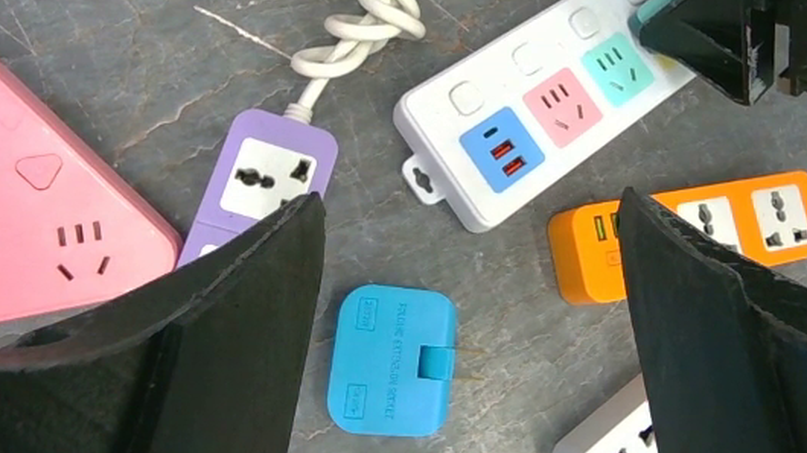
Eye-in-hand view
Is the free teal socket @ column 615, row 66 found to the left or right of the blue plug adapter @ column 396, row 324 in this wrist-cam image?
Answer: Right
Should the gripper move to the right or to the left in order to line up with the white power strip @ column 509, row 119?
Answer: Right
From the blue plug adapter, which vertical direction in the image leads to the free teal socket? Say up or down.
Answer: Up
